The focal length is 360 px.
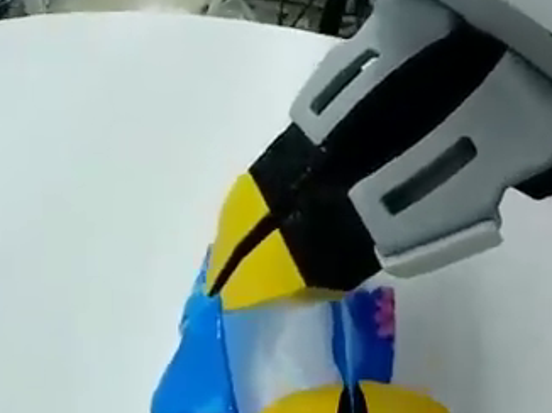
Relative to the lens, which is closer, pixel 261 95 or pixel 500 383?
pixel 500 383

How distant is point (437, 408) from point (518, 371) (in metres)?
0.150

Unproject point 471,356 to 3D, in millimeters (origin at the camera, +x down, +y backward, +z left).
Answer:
(91, -178, -114)

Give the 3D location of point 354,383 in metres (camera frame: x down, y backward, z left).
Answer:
(0.059, -0.107, -0.024)

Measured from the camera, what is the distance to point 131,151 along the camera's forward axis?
0.264 m

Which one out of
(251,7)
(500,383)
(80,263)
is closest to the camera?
(500,383)

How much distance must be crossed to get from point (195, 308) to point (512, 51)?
0.437 ft

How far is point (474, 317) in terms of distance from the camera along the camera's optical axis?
0.194 m

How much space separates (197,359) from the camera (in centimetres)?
12.3

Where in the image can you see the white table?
[38,210]

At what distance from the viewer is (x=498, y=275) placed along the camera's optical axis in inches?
8.42

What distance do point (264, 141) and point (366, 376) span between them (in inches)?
7.99

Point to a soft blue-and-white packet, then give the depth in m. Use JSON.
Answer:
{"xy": [283, 352], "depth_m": 0.117}

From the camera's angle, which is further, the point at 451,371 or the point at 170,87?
the point at 170,87

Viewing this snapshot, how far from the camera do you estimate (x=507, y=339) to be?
18.4 cm

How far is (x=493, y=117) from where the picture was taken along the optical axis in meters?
0.067

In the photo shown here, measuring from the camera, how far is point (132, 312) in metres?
0.188

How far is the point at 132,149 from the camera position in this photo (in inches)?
10.48

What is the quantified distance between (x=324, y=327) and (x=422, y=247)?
5.7cm
